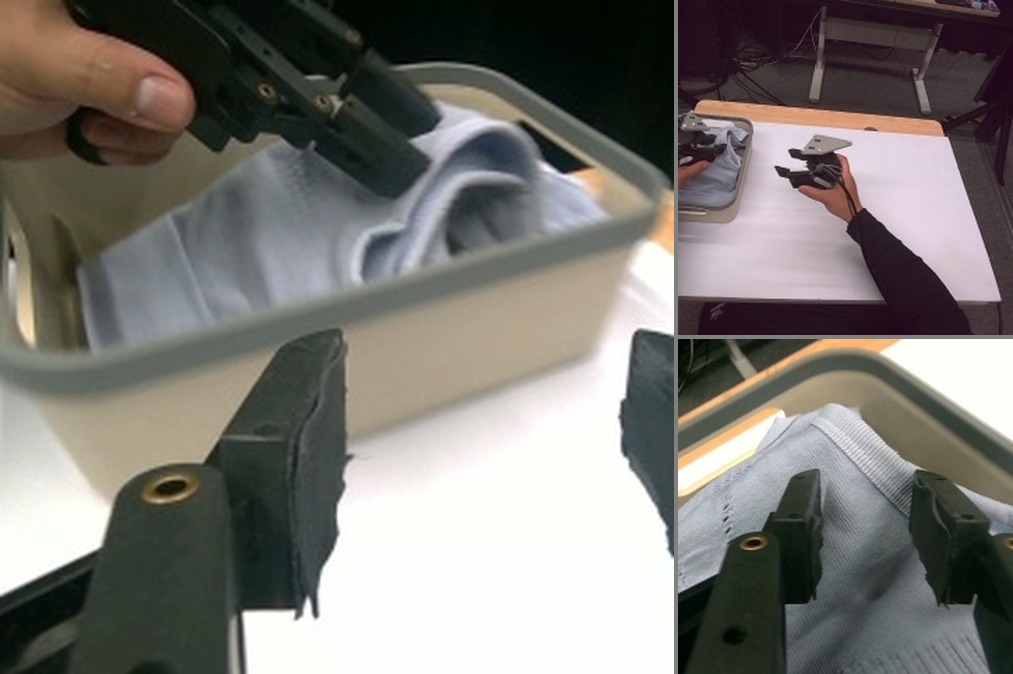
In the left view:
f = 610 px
[request] the depth at the beige bin at pixel (431, 350)? In cm, please. A rough figure will do.
[reply] ~24cm.
[request] Report the point-to-point distance between the beige bin at pixel (431, 350) and the light blue knitted cloth at pixel (245, 234). In cm, please. A rough figure will do.
[reply] ~11cm.
[request] What is the range offset of the spot at (65, 231) behind the light blue knitted cloth at pixel (245, 234)? In cm, please. A rough figure will do.
[reply] ~5cm.
[request] Work out whether the spot at (481, 183) or the spot at (259, 596) is the more distant one.
[reply] The spot at (481, 183).
[request] what is distance between the spot at (330, 425) and the spot at (65, 231)
In cm, please. A rough figure will do.
[reply] ~30cm.
[request] How far is the spot at (520, 602) from where the picture was taken? In cm, please. A rough figure will do.
[reply] ~21cm.
[request] Nearer to camera: the spot at (585, 323), or the spot at (330, 425)?
[reply] The spot at (330, 425).
[request] Where along the depth axis is the spot at (40, 534), counting from the camera? In cm, please. A rough figure will do.
[reply] ~24cm.
